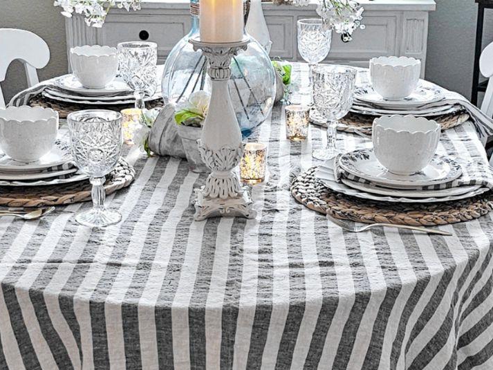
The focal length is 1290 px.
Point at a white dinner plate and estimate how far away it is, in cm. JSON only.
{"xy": [356, 193], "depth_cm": 205.4}
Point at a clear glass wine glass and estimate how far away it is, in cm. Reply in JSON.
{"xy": [96, 158], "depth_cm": 197.1}
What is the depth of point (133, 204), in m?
2.081
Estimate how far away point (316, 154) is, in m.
2.318
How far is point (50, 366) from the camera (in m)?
1.801
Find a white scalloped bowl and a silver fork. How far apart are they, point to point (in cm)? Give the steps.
White scalloped bowl: at (404, 142), depth ~ 206.0 cm
Silver fork: at (364, 227), depth ~ 196.1 cm
Offset in the image plane ~ 15.5 cm
Depth offset = 206.0 - 196.1 = 9.9 cm
Straight-line distance = sqrt(offset in the image plane**2 + depth offset**2) = sqrt(15.5**2 + 9.9**2) = 18.4 cm
